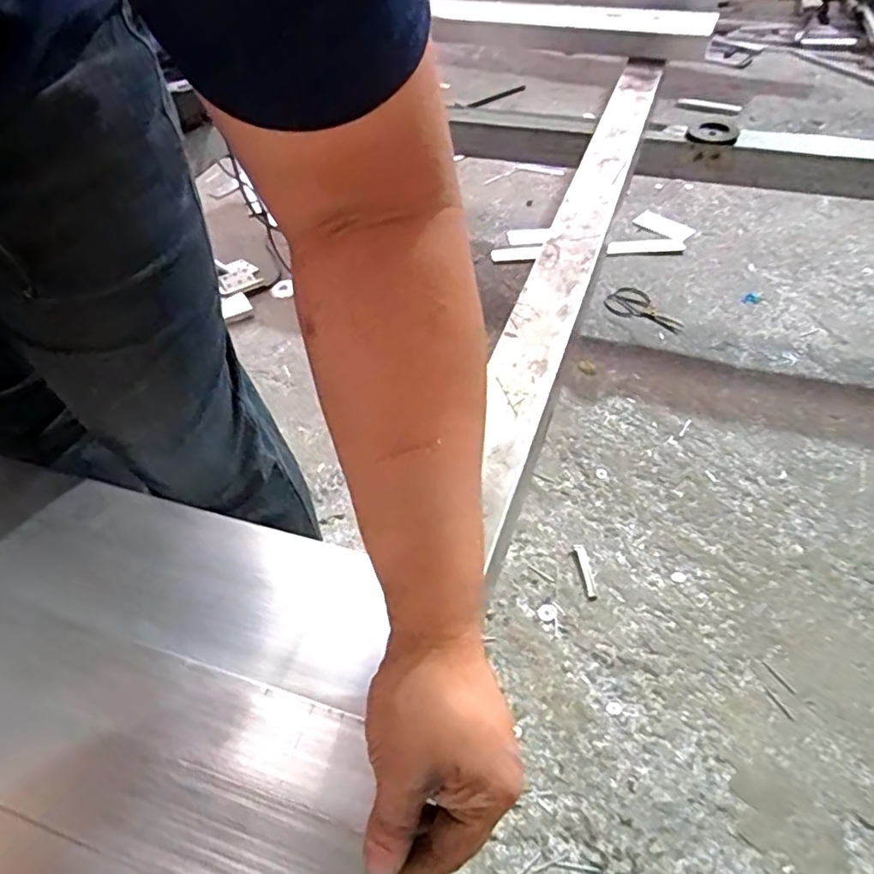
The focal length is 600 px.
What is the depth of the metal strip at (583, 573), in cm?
97.1
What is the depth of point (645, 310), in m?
1.366
